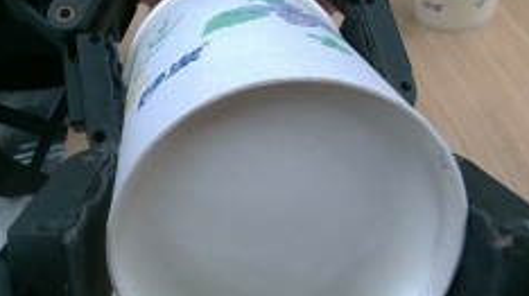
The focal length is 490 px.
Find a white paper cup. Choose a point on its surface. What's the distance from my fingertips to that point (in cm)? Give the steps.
Where the fingertips would meet: at (259, 181), depth ≈ 11.2 cm
White paper cup: at (290, 206), depth ≈ 7.4 cm
Ahead = object depth − fingertip depth = 7.4 − 11.2 = -3.8 cm
Right of the fingertips ≈ 0.2 cm
Down from the fingertips ≈ 0.2 cm
Distance = √(ahead² + right² + down²) = √((-3.8)² + 0.2² + 0.2²) = 3.8 cm
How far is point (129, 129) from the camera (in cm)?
8.0
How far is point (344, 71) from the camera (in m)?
0.07
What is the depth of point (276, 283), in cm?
7.8
